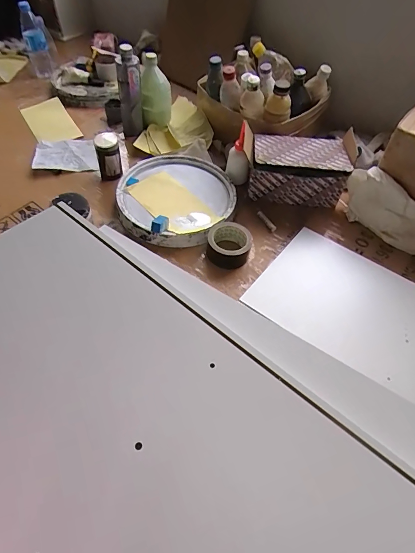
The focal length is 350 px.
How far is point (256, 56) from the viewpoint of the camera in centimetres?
86.5

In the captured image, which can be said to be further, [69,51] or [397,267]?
[69,51]

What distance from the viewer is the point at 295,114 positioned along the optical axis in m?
0.838

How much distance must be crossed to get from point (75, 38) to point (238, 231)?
0.801m

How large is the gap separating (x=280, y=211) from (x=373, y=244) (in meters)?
0.233

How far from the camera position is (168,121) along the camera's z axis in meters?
0.946

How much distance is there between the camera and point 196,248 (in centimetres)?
79.0

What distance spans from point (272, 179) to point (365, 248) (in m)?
0.267

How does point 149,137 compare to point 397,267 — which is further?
point 149,137

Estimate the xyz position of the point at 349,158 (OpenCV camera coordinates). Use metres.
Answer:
(0.311, -0.259, 0.764)

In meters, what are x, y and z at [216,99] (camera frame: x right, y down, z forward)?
(0.022, -0.443, 0.867)

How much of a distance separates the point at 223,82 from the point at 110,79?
0.404 metres

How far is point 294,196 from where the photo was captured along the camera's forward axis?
0.843m

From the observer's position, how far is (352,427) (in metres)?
0.325

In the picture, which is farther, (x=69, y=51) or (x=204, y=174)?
(x=69, y=51)

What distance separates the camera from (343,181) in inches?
31.26

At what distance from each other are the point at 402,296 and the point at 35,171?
0.869 metres

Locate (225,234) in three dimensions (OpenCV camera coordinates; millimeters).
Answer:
(40, -94, 778)

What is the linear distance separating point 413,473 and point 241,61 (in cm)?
89.0

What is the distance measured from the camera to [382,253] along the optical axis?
2.604ft

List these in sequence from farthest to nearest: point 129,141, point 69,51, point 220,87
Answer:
point 69,51 → point 129,141 → point 220,87

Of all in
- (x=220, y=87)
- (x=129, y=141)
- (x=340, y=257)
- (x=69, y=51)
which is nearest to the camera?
(x=340, y=257)

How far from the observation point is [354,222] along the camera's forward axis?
834 millimetres
